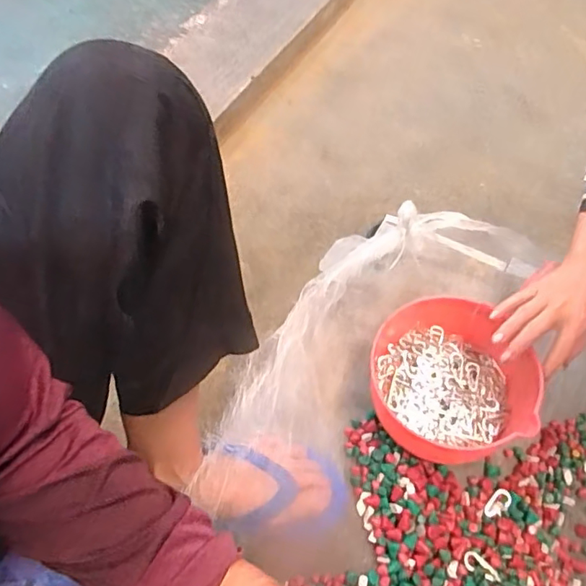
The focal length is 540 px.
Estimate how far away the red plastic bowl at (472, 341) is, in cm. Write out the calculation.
Edges: (370, 380), (543, 380)
Real size ≈ 20.3 cm
Size in pixels = 543 - 370 = 173 px
Distance from the camera = focal length × real size / size in pixels = 540 × 20.3 / 173 = 63.4 cm
